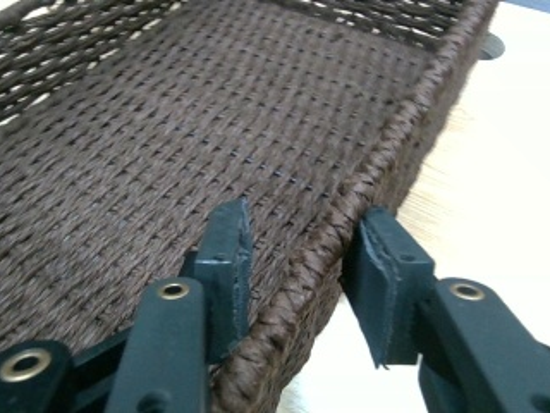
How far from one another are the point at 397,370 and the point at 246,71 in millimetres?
222

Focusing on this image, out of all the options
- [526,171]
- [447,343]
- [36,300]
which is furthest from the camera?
[526,171]

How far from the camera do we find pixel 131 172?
22.8 centimetres

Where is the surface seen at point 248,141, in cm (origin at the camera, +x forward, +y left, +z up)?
(24.1, 1.7, 4.2)

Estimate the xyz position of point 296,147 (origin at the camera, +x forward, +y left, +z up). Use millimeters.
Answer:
(237, -13, 38)

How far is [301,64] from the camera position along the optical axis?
0.284 m

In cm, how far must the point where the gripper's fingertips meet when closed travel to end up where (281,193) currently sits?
10.6

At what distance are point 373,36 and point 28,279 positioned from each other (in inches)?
11.45

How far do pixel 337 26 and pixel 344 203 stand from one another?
26.9cm

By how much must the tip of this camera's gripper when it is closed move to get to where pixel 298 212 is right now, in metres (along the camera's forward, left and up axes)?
(0.098, -0.007, 0.003)

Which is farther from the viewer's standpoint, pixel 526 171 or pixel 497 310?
pixel 526 171

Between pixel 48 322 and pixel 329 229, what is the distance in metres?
0.156

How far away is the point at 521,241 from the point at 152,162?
0.225 metres

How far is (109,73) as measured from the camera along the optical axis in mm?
282

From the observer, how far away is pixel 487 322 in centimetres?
6.1

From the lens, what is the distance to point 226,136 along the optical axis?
0.244m

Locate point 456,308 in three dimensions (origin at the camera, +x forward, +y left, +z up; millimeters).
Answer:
(64, -31, -17)

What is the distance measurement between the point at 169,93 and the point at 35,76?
0.092m

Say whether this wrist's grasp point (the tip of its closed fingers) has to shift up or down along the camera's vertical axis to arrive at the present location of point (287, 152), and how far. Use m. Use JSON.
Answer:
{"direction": "up", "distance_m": 0.040}

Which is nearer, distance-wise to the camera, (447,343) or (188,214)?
(447,343)

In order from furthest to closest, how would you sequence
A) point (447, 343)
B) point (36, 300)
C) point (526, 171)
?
1. point (526, 171)
2. point (36, 300)
3. point (447, 343)

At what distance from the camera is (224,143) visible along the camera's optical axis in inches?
9.49

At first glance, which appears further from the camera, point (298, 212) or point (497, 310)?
point (298, 212)

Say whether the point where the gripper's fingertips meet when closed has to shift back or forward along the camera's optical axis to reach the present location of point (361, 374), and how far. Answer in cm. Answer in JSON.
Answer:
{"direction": "forward", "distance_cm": 6.8}

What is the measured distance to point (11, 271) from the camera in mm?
191

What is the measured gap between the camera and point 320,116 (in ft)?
0.828

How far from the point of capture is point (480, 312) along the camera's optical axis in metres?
0.064
